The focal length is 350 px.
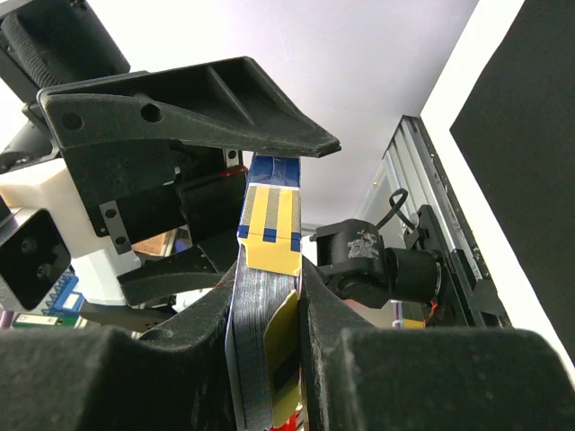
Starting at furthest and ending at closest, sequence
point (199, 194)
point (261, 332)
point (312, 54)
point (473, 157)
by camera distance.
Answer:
point (312, 54), point (473, 157), point (199, 194), point (261, 332)

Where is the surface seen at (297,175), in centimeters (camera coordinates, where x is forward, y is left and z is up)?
(14.2, -0.3, 1.7)

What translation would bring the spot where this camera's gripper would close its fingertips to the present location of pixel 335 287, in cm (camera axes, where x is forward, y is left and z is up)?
(23.4, -5.6, -5.7)

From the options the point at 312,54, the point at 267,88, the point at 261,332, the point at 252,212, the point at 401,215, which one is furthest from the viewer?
the point at 312,54

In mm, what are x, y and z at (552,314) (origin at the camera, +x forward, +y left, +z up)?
(266, -201, -74)

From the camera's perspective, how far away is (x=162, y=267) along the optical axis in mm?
210

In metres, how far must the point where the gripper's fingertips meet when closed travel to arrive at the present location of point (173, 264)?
0.09

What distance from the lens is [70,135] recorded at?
0.15 metres

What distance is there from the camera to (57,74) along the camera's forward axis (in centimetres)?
20.5

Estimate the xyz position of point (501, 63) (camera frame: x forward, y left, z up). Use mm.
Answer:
(363, -221, 161)

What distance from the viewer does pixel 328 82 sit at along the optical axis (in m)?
0.55

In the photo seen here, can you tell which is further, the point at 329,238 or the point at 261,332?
the point at 329,238

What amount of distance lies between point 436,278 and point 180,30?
1.571ft

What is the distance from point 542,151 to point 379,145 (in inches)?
13.97

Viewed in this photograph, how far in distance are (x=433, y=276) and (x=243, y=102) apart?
316 mm

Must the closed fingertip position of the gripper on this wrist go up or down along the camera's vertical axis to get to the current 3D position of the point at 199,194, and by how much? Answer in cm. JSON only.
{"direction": "up", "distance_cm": 3.3}

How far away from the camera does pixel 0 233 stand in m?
0.16

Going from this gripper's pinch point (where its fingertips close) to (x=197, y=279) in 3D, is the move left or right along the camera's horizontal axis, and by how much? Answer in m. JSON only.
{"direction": "left", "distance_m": 0.050}

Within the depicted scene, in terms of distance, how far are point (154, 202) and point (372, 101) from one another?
18.13 inches

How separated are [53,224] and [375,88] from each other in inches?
19.74

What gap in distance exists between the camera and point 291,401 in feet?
0.34

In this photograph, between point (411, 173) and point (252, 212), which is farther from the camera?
point (411, 173)

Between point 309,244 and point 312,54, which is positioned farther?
point 312,54

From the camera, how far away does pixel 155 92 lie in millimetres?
172

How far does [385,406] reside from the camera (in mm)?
29

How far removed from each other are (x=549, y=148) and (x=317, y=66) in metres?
0.35

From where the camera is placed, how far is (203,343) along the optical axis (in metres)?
0.06
